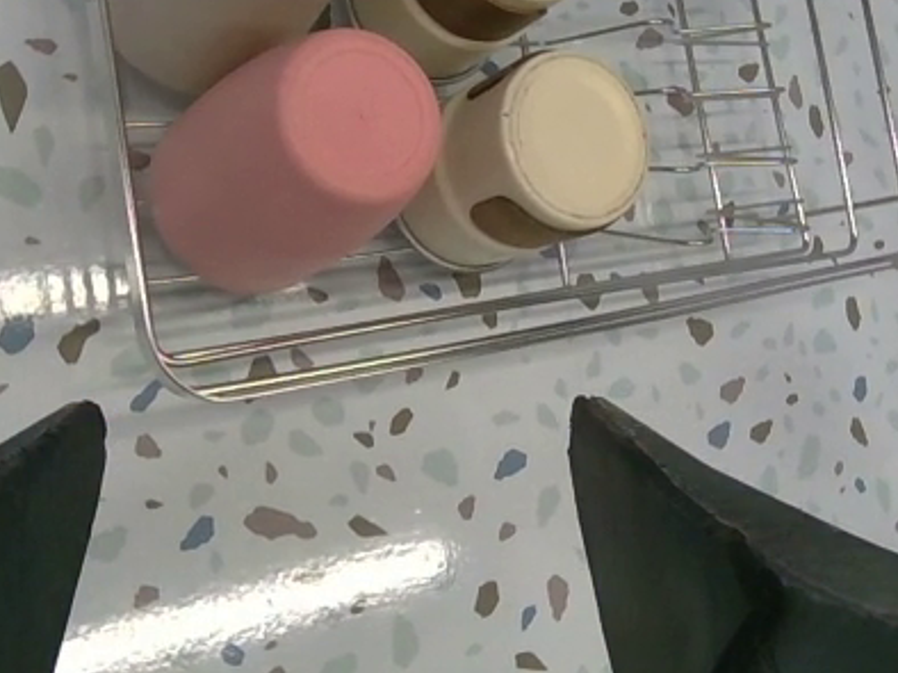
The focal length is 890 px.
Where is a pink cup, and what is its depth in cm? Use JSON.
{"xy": [295, 160], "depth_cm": 24.1}
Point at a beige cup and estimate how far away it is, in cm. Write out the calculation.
Position in the image: (543, 160)
Edge pixels: (492, 81), (546, 246)
Size in the image = sqrt((546 - 492)^2 + (246 - 81)^2) = 174 px
True size ≈ 6.2 cm
Distance = focal length * true size / size in the image = 890 * 6.2 / 174 = 31.7 cm
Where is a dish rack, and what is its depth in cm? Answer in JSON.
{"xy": [812, 138], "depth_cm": 54.1}
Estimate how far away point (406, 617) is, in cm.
38.2
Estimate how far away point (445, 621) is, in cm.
39.0
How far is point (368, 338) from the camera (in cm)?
39.1
